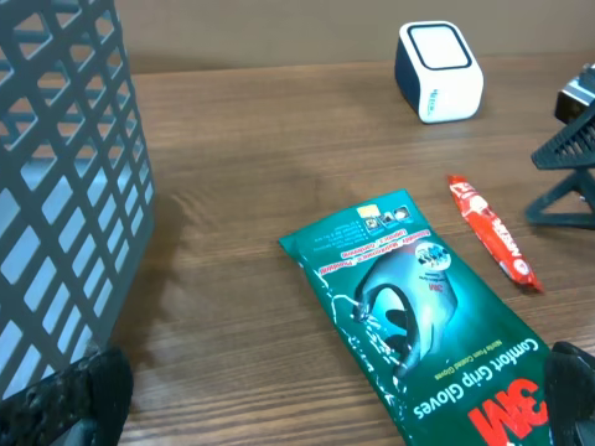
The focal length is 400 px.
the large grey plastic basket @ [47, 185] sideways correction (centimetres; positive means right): -14.1
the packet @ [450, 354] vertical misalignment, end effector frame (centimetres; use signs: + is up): -13.8
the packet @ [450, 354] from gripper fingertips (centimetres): 21.5
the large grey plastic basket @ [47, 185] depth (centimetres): 19.3
